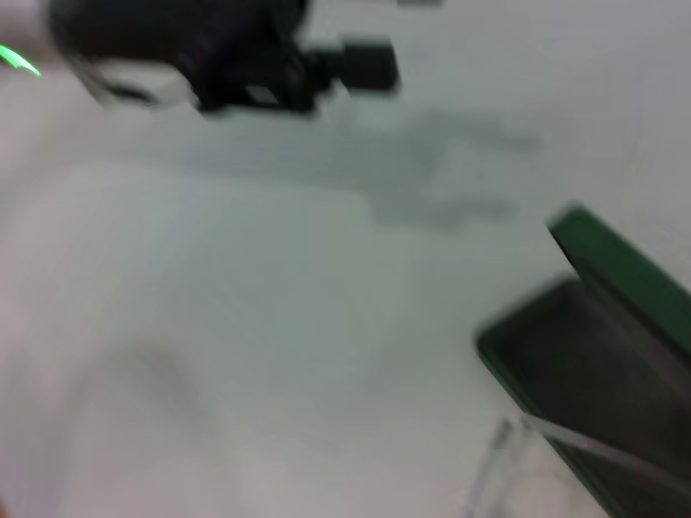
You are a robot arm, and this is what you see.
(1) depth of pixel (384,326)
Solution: roughly 0.352 m
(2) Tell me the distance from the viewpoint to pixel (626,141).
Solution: roughly 0.386 m
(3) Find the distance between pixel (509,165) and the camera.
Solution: roughly 0.396 m
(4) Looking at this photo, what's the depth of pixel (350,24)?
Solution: roughly 0.518 m
